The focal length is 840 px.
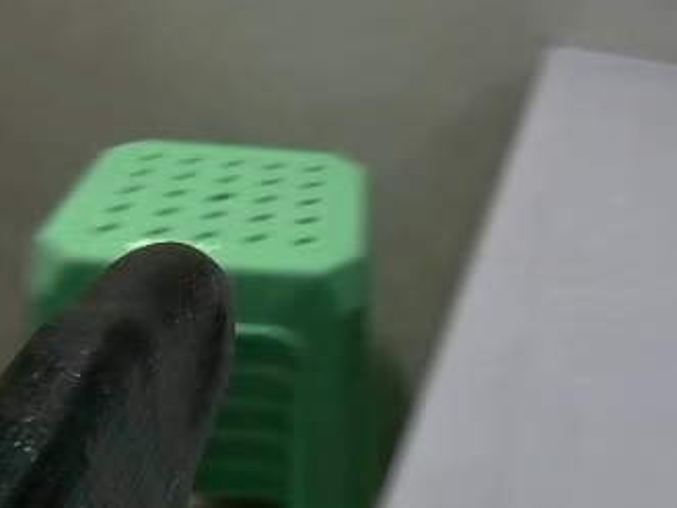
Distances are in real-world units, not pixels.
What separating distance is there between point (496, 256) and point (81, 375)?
0.311 meters

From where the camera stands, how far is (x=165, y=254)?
0.100 meters

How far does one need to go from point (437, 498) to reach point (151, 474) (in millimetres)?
159

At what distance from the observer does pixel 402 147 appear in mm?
925

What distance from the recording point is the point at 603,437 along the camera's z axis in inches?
10.01

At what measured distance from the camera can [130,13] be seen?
3.080 ft

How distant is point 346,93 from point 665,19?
0.345 m

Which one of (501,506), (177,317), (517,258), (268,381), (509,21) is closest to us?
(177,317)

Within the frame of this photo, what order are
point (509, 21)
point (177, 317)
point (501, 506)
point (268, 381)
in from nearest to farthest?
point (177, 317), point (501, 506), point (268, 381), point (509, 21)

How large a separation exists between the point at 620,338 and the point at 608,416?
55mm

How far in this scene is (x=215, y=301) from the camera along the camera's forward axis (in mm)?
100

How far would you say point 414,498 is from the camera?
0.224m

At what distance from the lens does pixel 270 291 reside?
2.248 feet

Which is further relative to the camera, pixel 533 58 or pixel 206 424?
pixel 533 58

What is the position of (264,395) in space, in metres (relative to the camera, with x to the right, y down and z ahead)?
(-0.060, 0.119, 0.721)

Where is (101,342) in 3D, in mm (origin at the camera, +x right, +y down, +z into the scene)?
(-20, 8, 76)

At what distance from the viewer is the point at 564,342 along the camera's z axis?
30.5 cm

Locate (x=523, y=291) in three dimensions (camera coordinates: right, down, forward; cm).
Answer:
(7.7, 1.5, 34.0)

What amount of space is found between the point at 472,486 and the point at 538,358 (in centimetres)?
7.6

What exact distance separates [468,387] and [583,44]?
659 millimetres

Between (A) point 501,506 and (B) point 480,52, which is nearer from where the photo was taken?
(A) point 501,506

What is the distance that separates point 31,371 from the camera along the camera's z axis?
2.83 inches

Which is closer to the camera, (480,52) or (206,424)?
(206,424)
